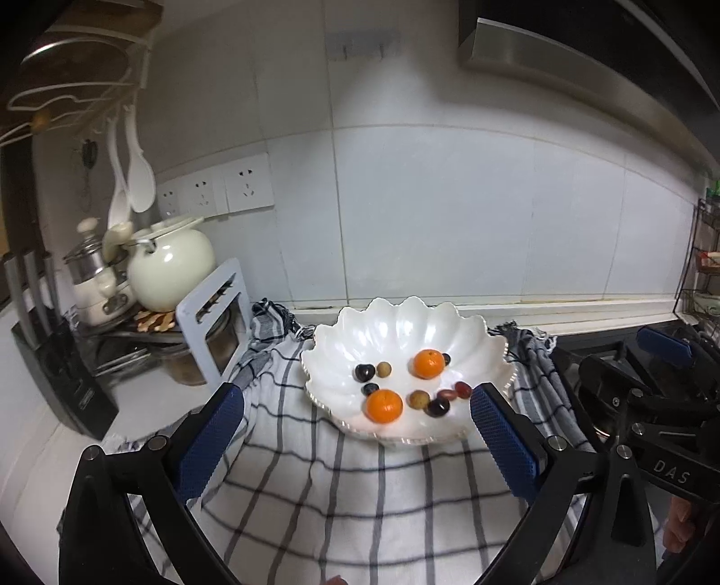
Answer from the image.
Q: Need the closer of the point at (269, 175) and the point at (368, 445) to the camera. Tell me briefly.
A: Should be the point at (368, 445).
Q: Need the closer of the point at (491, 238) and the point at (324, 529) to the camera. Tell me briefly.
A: Should be the point at (324, 529).
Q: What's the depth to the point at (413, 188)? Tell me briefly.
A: 399 millimetres or so.
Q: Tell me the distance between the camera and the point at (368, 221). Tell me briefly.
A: 432 millimetres, roughly.
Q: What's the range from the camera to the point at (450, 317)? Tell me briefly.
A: About 446 millimetres.
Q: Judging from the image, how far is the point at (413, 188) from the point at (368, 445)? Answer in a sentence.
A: I'd say 373 millimetres.
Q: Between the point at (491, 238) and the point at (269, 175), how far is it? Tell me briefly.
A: About 385 millimetres apart.
